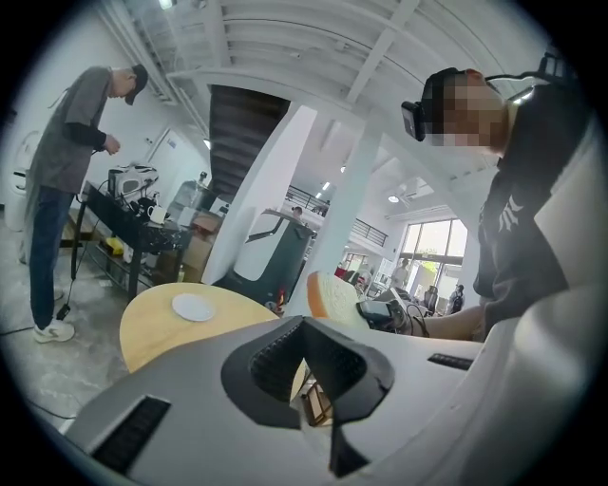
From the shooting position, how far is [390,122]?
125.5cm

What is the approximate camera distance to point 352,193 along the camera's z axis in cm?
112.5

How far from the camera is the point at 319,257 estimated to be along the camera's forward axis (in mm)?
1054

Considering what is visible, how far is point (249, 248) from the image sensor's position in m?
1.428

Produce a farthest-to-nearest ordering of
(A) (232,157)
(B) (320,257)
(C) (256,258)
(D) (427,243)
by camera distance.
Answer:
(D) (427,243)
(A) (232,157)
(C) (256,258)
(B) (320,257)

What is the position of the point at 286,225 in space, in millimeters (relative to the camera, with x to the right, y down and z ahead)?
(-179, -191, 1406)

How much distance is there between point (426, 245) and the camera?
4.335m

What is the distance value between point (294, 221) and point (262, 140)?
4.732 ft

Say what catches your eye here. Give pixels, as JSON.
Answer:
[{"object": "plate", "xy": [195, 307]}, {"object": "table", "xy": [153, 343]}]

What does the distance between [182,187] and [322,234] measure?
215.5cm

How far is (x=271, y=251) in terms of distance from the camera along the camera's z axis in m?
1.389

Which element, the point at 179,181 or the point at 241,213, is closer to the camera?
the point at 241,213

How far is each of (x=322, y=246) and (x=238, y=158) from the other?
83.76 inches

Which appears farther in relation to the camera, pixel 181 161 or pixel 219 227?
pixel 181 161

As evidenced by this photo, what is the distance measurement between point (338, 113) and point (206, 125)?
251.7 centimetres

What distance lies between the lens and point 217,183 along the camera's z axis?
2527 mm

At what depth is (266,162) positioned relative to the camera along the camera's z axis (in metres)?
1.262

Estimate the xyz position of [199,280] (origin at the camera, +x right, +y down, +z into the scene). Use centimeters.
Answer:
(-91.1, 31.4, 107.4)
